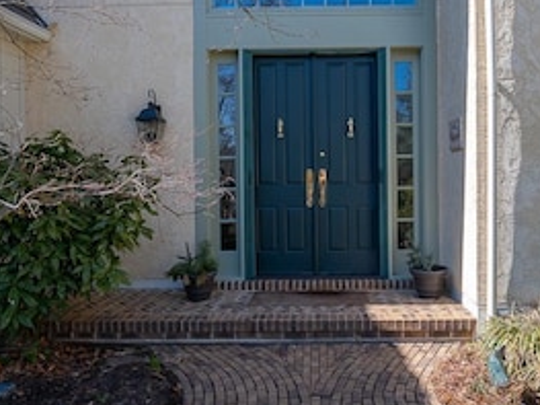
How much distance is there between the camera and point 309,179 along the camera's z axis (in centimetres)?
640

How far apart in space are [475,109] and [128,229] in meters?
3.10

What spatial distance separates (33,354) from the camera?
452 centimetres

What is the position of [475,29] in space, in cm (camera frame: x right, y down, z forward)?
(182, -152, 471)

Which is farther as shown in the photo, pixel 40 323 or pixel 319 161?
pixel 319 161

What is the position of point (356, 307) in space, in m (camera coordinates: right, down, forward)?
(0.84, 0.98, 5.25)

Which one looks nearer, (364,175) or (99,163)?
(99,163)

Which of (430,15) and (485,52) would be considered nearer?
(485,52)

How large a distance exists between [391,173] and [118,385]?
3658 mm

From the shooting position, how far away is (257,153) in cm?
646

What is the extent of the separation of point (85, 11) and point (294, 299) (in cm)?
392

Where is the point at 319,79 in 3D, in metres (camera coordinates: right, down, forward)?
(0.60, -1.43, 6.36)

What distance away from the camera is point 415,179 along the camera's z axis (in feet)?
20.3

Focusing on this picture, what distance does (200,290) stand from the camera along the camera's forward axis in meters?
5.83

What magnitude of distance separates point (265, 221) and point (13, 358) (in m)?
2.90

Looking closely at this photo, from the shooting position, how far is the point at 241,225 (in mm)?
6402

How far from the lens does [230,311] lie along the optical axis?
5300mm

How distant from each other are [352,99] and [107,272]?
11.0 ft

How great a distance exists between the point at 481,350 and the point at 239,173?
3.31 m

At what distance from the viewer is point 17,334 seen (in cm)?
461

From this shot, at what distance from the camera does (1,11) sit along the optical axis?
17.1ft
